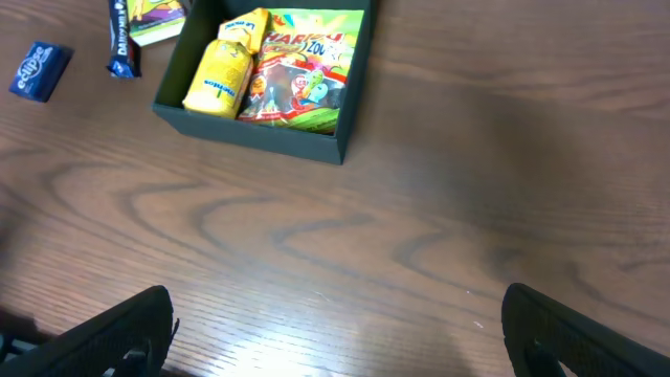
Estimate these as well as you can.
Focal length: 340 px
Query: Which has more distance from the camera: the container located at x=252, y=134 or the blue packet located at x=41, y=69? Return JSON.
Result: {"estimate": "blue packet"}
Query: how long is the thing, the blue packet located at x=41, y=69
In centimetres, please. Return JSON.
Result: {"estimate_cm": 8.0}
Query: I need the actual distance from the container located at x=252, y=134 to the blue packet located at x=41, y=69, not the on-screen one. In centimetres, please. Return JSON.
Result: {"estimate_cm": 31.4}
